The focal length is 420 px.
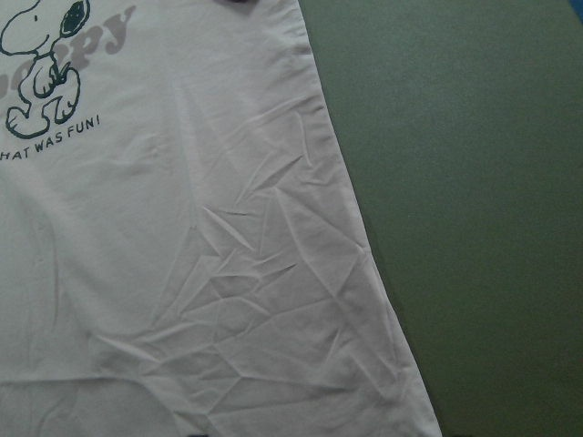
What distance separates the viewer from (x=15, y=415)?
30.6 cm

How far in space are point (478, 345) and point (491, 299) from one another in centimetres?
2.6

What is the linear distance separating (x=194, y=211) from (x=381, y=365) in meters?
0.165

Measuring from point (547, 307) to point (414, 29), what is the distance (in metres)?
0.198

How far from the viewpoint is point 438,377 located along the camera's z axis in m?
0.231

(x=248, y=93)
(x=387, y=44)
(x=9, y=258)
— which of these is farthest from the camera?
(x=9, y=258)

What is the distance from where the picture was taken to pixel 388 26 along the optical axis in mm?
299

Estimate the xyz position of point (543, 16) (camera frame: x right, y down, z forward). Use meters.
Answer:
(0.159, -0.128, 0.267)

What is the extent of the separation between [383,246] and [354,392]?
8.7 cm

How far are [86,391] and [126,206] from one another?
5.34 inches

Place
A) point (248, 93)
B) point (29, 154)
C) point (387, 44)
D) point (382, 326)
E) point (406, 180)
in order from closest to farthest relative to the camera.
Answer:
point (382, 326), point (406, 180), point (387, 44), point (248, 93), point (29, 154)

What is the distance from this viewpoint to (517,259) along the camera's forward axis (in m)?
0.234

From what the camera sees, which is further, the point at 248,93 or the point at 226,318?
the point at 248,93

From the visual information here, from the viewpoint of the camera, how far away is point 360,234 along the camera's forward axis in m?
0.265

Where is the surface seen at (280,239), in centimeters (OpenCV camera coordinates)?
(-0.8, 1.5, 28.1)

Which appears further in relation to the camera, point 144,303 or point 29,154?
point 29,154

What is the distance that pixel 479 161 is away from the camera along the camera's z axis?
25.5cm

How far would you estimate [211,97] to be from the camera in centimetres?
33.0

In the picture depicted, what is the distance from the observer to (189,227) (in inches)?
11.99

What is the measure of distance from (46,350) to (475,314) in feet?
0.981

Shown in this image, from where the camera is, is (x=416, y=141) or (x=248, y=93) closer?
(x=416, y=141)

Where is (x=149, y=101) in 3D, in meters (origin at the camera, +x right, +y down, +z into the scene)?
(-0.118, -0.096, 0.348)

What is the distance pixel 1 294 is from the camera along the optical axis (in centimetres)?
34.1
